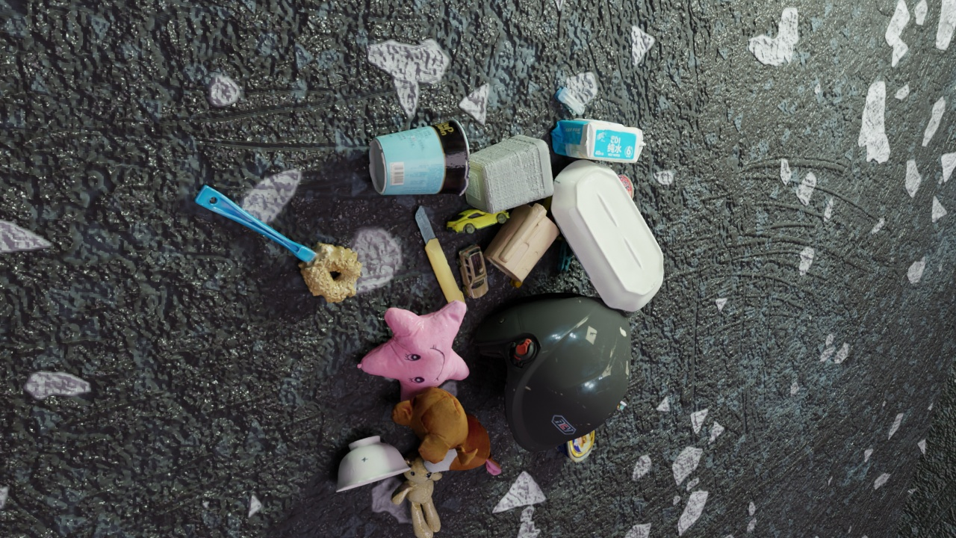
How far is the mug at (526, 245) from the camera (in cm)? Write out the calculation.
Edges: (546, 209), (499, 270)
Real size ≈ 12.1 cm
Size in pixels = √((546 − 499)² + (270 − 209)²) = 77 px
Focal length ≈ 690 px
Depth = focal length × real size / size in pixels = 690 × 12.1 / 77 = 108.4 cm
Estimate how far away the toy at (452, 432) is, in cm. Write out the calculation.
Edges: (428, 387), (495, 475)
Real size ≈ 17.6 cm
Size in pixels = √((495 − 428)² + (475 − 387)²) = 111 px
Depth = focal length × real size / size in pixels = 690 × 17.6 / 111 = 109.4 cm
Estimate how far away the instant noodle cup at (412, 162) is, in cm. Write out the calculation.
Edges: (368, 156), (469, 156)
Real size ≈ 14.0 cm
Size in pixels = 469 − 368 = 101 px
Depth = focal length × real size / size in pixels = 690 × 14.0 / 101 = 95.6 cm
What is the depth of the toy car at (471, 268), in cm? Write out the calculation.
Edges: (468, 246), (478, 298)
Real size ≈ 8.5 cm
Size in pixels = √((478 − 468)² + (298 − 246)²) = 53 px
Depth = focal length × real size / size in pixels = 690 × 8.5 / 53 = 110.7 cm
